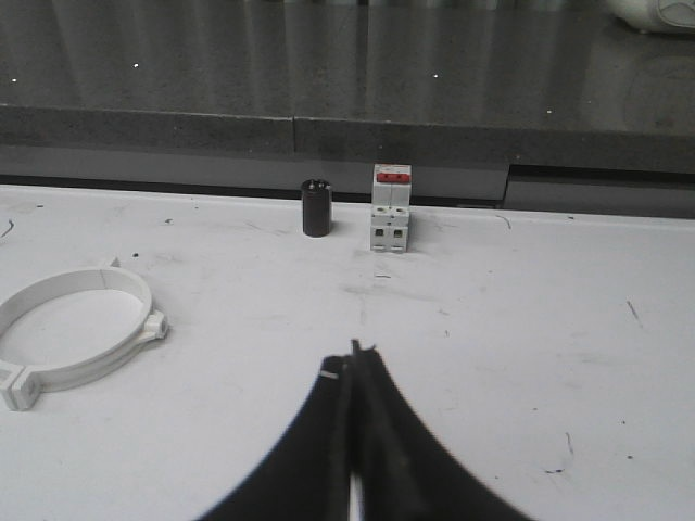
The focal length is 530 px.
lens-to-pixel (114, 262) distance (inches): 19
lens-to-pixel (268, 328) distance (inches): 17
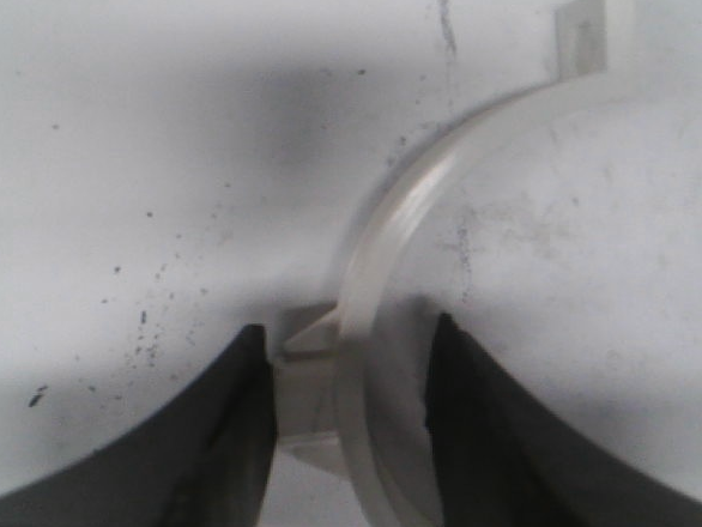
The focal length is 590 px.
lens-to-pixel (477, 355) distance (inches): 4
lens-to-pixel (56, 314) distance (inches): 5
